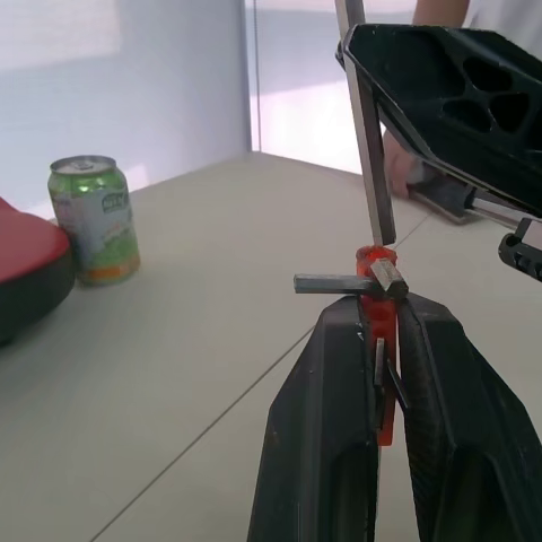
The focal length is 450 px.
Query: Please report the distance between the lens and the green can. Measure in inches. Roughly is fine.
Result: 16 inches
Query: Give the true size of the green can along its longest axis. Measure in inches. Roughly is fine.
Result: 5 inches
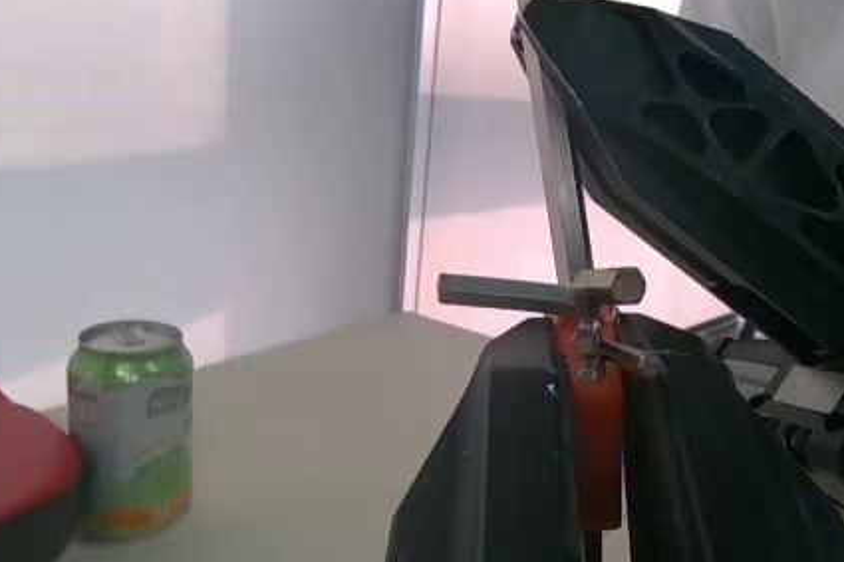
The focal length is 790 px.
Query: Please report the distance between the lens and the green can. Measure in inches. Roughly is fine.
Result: 17 inches
